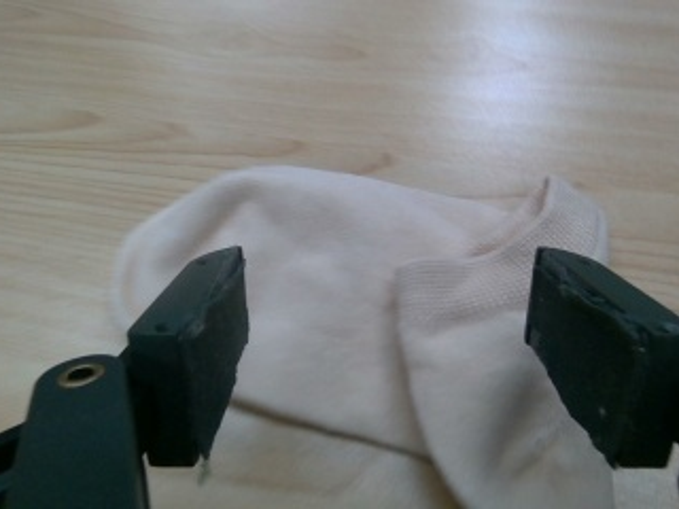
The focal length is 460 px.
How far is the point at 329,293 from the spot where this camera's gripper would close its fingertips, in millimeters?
29

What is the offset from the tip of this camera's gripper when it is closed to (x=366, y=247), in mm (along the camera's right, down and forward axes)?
(-3, -9, 33)

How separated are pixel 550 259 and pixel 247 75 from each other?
0.15 metres

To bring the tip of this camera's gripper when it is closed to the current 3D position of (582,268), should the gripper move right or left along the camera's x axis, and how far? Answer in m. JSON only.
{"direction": "right", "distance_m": 0.033}

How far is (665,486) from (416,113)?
0.14 meters

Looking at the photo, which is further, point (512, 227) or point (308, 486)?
point (512, 227)

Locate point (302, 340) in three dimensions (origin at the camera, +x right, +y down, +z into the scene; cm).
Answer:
(-1.0, 2.4, 13.0)

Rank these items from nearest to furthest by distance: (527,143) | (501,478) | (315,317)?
1. (501,478)
2. (315,317)
3. (527,143)

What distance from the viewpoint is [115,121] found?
183mm

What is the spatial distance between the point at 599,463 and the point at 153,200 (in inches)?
6.03

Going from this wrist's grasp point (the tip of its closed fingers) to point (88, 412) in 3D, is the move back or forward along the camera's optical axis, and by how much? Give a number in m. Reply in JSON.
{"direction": "back", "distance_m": 0.053}

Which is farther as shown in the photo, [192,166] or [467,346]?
[192,166]

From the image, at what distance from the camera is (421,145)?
0.17 meters

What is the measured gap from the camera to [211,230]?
152 millimetres

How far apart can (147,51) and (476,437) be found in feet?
0.67

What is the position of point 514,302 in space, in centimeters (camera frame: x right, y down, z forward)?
(5.0, 1.4, 13.0)

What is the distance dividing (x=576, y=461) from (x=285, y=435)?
0.234 feet

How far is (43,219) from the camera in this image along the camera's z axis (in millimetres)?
159

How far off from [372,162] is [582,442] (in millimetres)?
106

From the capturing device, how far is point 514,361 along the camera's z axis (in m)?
0.12

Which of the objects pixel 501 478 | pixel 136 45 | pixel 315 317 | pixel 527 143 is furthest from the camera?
pixel 136 45

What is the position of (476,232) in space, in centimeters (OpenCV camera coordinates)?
(4.4, -0.7, 14.6)

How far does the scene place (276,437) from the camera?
11.7 cm

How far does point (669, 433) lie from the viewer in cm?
6.6

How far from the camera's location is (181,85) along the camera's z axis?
192mm

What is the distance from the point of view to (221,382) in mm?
82

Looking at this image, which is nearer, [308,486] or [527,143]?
[308,486]
